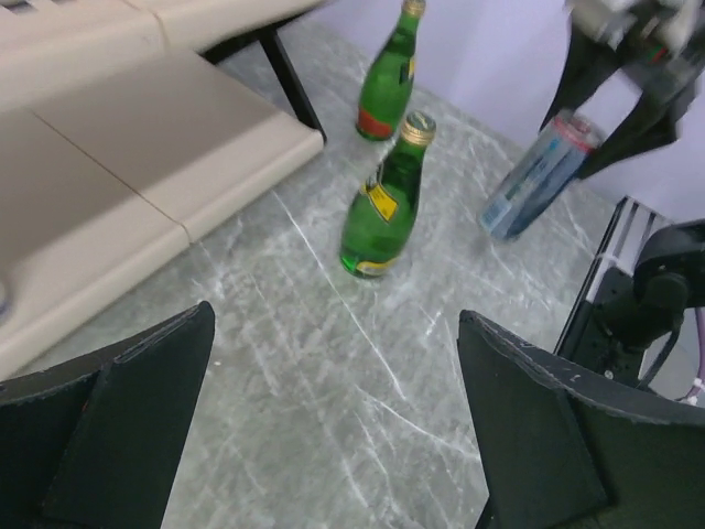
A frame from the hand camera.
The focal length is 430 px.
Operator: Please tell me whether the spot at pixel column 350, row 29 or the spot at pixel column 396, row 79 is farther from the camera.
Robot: the spot at pixel column 350, row 29
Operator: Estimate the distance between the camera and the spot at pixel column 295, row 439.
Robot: about 359 millimetres
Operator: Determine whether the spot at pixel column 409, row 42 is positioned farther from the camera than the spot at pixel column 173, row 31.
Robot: yes
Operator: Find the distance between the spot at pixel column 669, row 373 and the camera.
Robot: about 497 millimetres
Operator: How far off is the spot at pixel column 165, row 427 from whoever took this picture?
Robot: about 113 millimetres
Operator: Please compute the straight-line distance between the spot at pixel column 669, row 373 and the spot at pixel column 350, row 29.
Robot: about 749 millimetres
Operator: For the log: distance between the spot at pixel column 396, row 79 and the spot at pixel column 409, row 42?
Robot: about 46 millimetres
